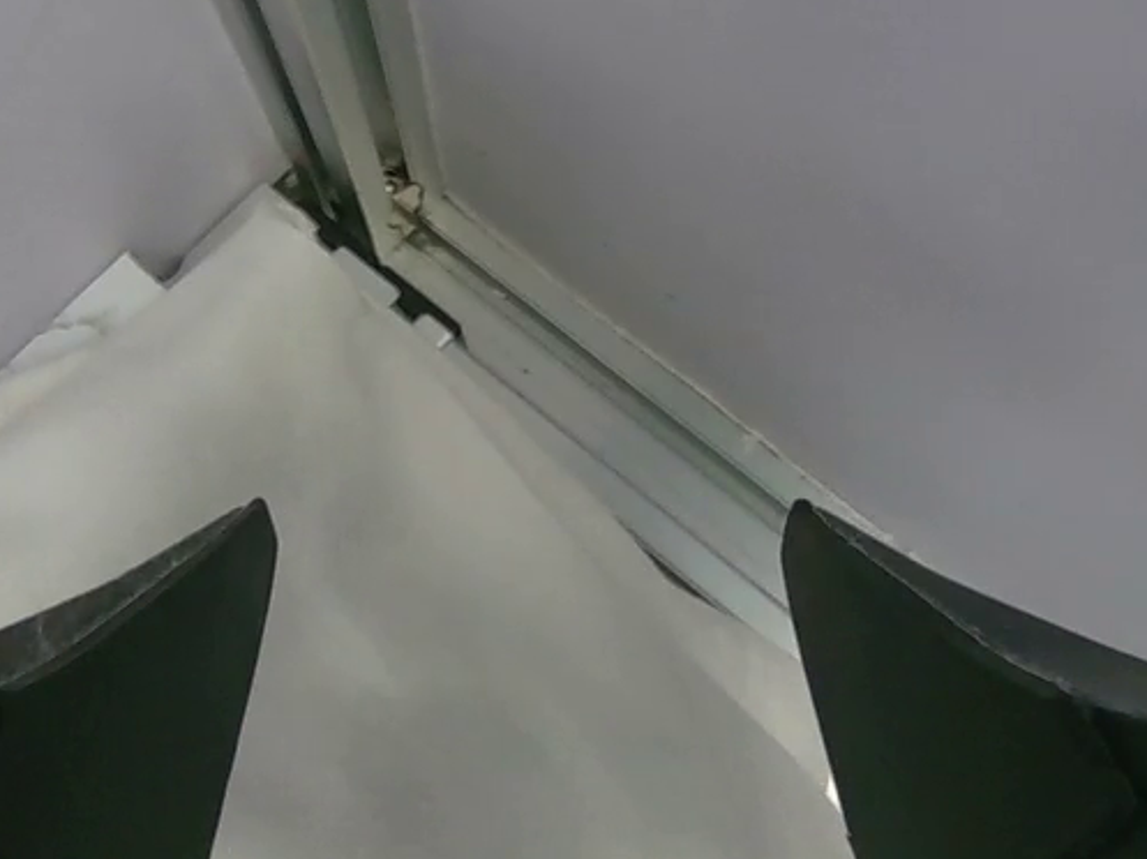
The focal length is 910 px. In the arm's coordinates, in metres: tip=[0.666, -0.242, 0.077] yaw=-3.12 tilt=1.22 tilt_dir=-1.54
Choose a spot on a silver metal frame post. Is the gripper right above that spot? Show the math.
Silver metal frame post: at (335, 56)
Spot straight below the gripper: (532, 584)
Offset right in the image ~ -0.041 m
Offset up in the image ~ 0.106 m
Image right, in the arm's axes = (cos(yaw), sin(yaw)) = (cos(-3.12), sin(-3.12)) = (-1.000, -0.022)
Image up, in the arm's axes = (-sin(yaw), cos(yaw)) = (0.022, -1.000)
Move = offset right * image right + offset up * image up = -0.041 * (-1.000, -0.022) + 0.106 * (0.022, -1.000) = (0.043, -0.105) m
Goal = tip + move = (0.666, -0.242) + (0.043, -0.105) = (0.709, -0.347) m
Distance to move = sqrt(0.043**2 + (-0.105)**2) = 0.113 m
Lined up (within 0.02 m)? 0.113 >= 0.02, so no
